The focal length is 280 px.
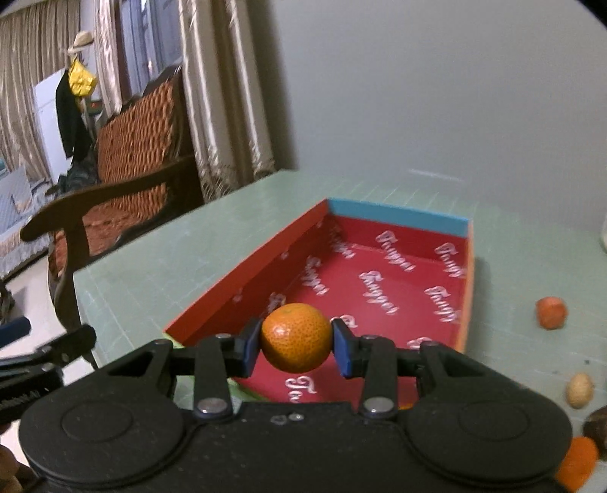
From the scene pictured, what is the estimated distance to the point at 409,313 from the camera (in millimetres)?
232

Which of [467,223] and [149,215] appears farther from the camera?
[149,215]

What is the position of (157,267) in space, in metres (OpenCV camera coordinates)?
(-0.190, 0.013, 0.351)

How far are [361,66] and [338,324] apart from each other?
56.9 centimetres

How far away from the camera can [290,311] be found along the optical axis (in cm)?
13.0

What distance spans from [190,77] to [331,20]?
0.38 m

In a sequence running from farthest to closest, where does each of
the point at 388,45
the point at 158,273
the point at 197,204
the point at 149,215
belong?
the point at 149,215 → the point at 197,204 → the point at 388,45 → the point at 158,273

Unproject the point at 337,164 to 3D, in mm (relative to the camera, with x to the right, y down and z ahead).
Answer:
(97, -226, 647)

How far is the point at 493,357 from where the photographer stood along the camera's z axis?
0.571ft

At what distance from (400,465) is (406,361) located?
0.166 feet

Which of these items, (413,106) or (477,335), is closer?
(477,335)

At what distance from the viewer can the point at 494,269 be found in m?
0.26

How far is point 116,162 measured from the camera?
4.163 ft

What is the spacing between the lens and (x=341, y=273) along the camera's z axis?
0.965ft

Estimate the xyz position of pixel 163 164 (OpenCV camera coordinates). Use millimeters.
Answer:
(-410, -288, 764)

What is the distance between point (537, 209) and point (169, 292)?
1.978 ft

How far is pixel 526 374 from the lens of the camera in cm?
15.0

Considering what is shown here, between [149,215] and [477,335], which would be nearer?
[477,335]

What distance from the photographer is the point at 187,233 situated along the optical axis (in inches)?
16.93

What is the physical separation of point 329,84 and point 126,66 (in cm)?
174.8

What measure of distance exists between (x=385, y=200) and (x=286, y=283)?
0.27 m

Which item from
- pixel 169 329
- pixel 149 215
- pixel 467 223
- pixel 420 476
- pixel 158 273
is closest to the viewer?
pixel 420 476

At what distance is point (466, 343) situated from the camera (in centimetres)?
19.5
